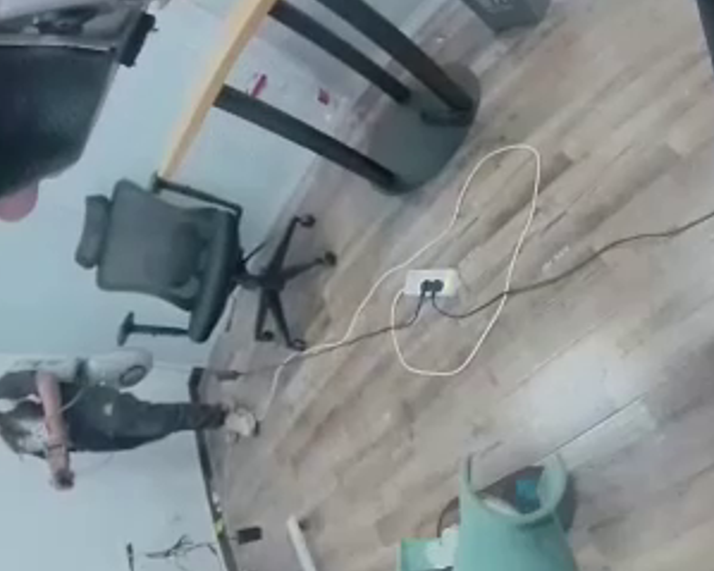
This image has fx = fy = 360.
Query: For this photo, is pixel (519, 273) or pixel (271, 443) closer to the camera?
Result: Pixel (519, 273)
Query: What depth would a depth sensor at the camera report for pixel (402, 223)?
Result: Approx. 1.35m
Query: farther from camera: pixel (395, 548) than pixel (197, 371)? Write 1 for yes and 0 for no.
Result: 0
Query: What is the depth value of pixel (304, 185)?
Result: Approx. 2.12m
